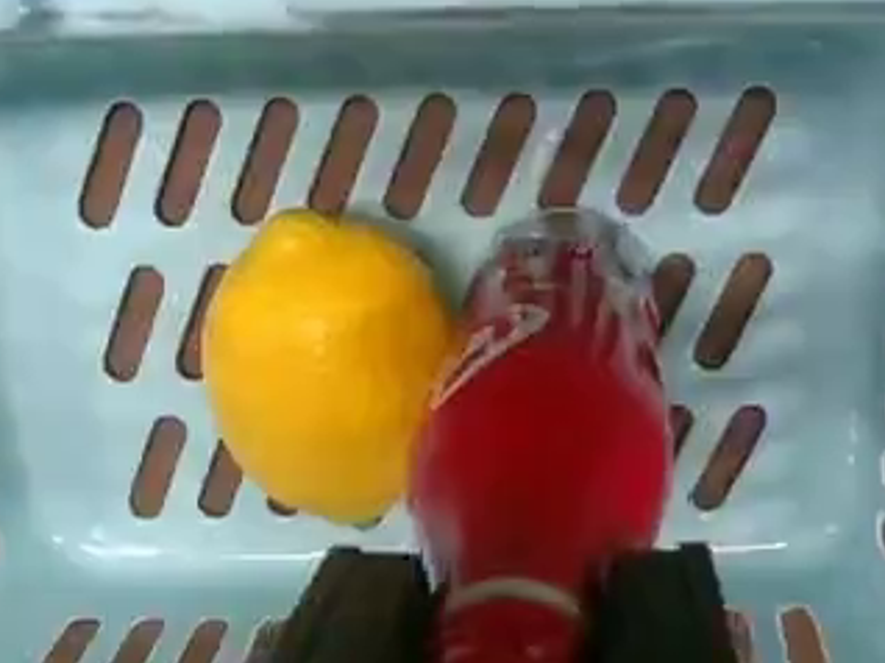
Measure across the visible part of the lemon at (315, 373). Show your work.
Actual span ~ 7.6 cm
Edges: (270, 501), (367, 228)
Span in pixels = sqrt((367 - 270)**2 + (501 - 228)**2) = 290 px
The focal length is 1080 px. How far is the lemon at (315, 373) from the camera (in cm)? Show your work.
Distance = focal length * actual span / span in pixels = 1080 * 7.6 / 290 = 28.3 cm
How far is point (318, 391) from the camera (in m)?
0.26
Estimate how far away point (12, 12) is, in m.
0.12
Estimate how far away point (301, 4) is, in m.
0.12
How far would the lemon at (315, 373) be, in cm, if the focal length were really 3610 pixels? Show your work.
Distance = focal length * actual span / span in pixels = 3610 * 7.6 / 290 = 94.6 cm
